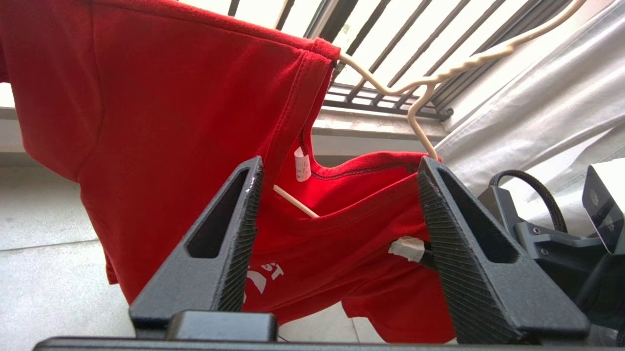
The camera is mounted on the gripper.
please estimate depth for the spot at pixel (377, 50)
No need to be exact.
43 in
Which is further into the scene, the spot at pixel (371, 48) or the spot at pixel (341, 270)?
the spot at pixel (371, 48)
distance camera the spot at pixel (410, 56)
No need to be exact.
45 in
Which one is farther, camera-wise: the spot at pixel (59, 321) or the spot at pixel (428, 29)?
the spot at pixel (428, 29)
